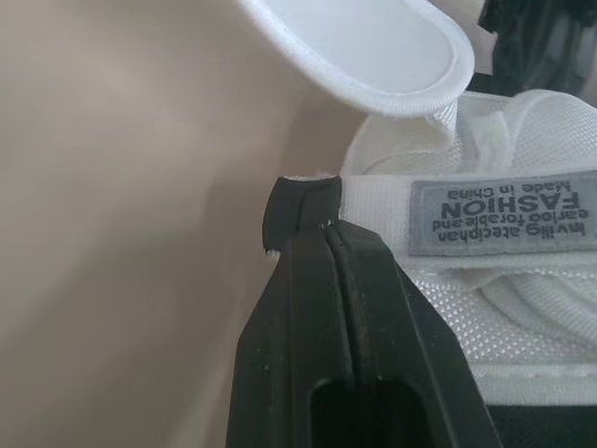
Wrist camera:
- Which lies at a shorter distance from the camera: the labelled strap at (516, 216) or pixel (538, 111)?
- The labelled strap at (516, 216), it seems.
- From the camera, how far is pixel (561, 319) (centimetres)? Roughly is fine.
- 9 centimetres, roughly.
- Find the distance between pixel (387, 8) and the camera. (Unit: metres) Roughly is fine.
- Close to 0.11 metres.
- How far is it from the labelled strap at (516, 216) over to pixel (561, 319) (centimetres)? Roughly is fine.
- Around 2 centimetres.
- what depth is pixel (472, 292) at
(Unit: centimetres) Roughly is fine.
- I'd estimate 9 centimetres.
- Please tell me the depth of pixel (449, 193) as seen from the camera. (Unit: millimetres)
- It's 91 millimetres away.
